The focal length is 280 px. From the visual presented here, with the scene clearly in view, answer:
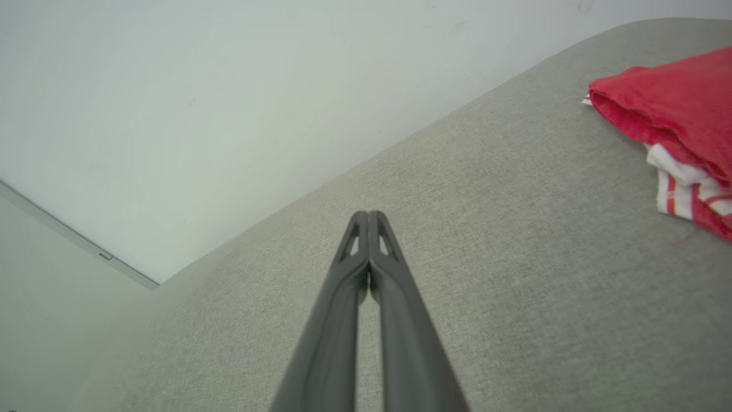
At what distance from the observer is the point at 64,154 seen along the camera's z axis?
70.3 cm

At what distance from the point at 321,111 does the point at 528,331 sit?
0.558 m

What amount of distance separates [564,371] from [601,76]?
0.294m

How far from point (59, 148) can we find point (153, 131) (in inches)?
11.68

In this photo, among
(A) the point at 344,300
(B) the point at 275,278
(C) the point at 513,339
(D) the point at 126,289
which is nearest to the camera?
(A) the point at 344,300

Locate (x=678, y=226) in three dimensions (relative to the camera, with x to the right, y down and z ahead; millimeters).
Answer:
(177, 13, 149)

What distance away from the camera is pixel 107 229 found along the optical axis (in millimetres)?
859

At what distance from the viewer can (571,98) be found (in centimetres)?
27.8

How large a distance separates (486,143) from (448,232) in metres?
0.125

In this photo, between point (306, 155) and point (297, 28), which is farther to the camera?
point (306, 155)

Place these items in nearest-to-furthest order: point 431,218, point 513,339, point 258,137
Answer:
point 513,339, point 431,218, point 258,137

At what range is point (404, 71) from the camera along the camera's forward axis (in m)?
0.558

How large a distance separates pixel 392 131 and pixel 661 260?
1.724ft

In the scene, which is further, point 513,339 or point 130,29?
point 130,29

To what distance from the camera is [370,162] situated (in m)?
0.456

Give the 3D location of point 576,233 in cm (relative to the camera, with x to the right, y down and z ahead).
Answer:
(13.7, 2.0, 17.8)

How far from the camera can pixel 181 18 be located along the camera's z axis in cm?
52.6

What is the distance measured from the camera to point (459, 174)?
0.282m

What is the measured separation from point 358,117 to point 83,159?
73.6 centimetres

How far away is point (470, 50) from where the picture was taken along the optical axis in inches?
20.96

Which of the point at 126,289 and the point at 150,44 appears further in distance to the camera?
the point at 126,289

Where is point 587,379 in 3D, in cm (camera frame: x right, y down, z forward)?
(10.7, 8.5, 12.9)

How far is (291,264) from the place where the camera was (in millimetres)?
336
